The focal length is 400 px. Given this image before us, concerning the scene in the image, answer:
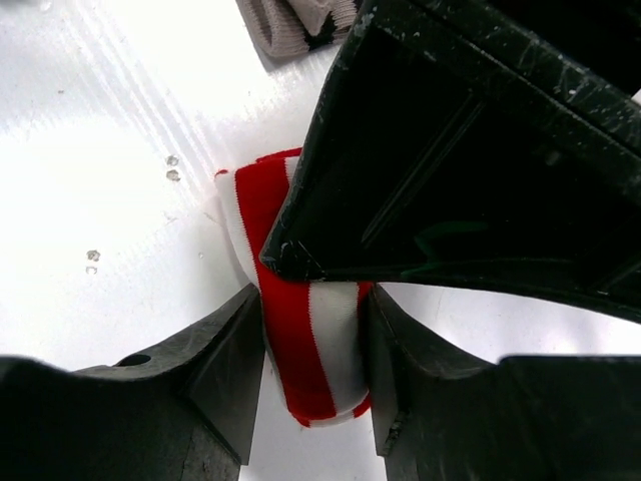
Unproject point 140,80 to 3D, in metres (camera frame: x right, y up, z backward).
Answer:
(-0.065, 0.054, -0.135)

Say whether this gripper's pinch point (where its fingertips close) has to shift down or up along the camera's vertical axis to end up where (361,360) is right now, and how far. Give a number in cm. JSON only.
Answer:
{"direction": "down", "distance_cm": 2.1}

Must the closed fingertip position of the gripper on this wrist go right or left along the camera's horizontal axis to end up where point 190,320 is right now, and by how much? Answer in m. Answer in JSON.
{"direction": "left", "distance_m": 0.046}

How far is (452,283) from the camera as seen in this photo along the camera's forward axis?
0.286 ft

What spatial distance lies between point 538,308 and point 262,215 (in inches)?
5.91

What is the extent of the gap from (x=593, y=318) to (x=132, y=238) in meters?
0.219

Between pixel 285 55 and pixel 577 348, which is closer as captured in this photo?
pixel 285 55

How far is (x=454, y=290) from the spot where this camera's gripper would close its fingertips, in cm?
6.8

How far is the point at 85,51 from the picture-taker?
0.129 metres

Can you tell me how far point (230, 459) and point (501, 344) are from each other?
14.6 cm

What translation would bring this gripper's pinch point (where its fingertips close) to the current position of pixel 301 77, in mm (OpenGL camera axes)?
(-5, 80, 0)

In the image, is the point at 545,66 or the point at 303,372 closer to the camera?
the point at 545,66

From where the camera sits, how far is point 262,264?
117 millimetres

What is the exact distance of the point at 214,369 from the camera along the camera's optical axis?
75 millimetres

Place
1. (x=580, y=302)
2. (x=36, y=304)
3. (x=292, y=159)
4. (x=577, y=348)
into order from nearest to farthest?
(x=580, y=302)
(x=292, y=159)
(x=36, y=304)
(x=577, y=348)

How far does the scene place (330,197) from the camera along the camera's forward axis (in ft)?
0.308

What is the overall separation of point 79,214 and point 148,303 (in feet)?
0.126

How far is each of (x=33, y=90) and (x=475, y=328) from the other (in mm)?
195

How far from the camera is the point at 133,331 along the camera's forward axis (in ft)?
0.465

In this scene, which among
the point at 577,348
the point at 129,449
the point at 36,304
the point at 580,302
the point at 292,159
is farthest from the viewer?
the point at 577,348

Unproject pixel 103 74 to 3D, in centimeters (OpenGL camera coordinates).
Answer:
(-7.6, 5.5, -13.1)

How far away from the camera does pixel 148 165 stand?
0.452 feet

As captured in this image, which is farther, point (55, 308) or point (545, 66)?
point (55, 308)

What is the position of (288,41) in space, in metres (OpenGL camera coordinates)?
(-0.014, 0.069, -0.136)

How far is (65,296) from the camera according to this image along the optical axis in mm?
134

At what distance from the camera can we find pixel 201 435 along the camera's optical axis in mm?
64
